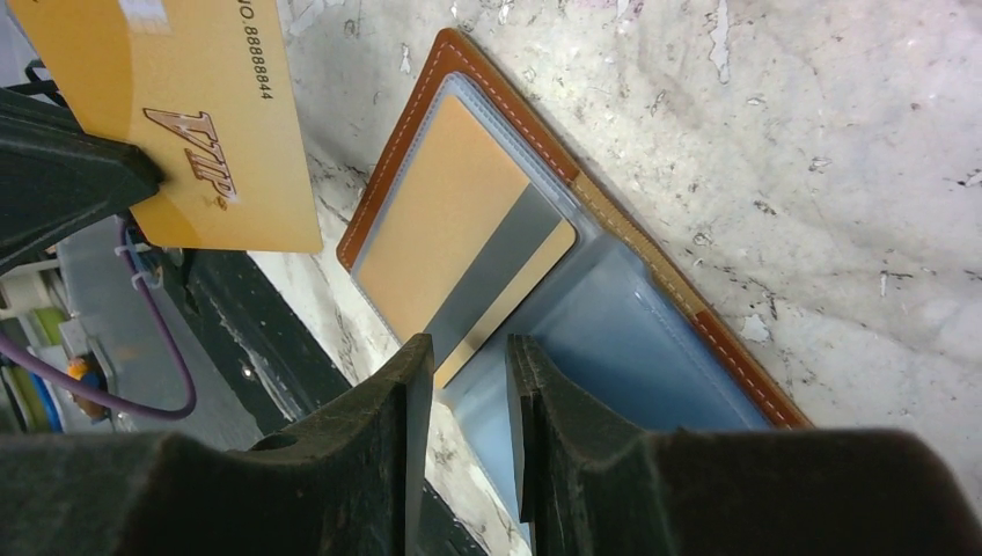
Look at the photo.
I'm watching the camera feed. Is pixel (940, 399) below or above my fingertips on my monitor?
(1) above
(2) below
2
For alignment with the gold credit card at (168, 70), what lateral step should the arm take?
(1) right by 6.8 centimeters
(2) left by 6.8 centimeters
2
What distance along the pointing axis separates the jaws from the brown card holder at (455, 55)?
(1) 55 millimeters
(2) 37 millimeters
1
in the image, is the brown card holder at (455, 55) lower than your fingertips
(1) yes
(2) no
2
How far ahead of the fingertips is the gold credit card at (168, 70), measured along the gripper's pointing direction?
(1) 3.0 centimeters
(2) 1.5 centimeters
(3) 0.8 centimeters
1
